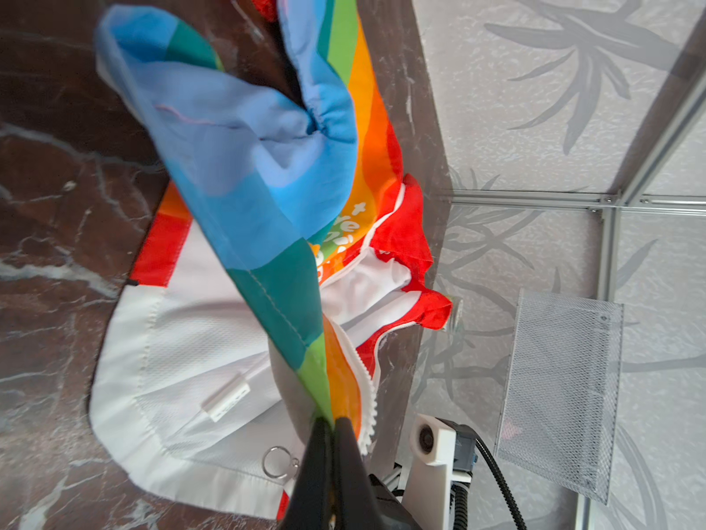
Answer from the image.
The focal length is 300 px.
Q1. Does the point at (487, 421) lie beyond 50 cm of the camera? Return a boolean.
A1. true

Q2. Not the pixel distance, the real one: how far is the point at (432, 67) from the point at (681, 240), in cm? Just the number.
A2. 67.0

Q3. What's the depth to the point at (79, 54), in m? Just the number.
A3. 0.128

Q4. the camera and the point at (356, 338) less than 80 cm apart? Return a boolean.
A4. true

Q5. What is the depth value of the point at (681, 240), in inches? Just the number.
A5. 28.2

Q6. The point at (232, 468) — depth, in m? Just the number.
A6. 0.242

